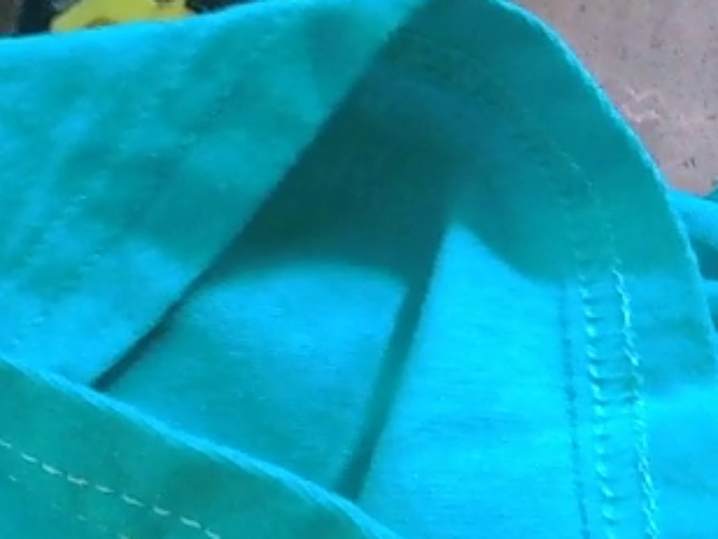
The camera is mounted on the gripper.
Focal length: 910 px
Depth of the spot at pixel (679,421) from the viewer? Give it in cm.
10.0 centimetres
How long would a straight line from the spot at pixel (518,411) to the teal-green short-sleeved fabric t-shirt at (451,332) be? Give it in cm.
1.2 centimetres
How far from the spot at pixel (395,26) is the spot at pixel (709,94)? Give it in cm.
37.6 centimetres
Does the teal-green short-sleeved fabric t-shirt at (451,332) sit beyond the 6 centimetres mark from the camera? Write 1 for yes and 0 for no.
1
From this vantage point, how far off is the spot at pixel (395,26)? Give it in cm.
9.9 centimetres
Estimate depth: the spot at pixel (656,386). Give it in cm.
10.3 centimetres
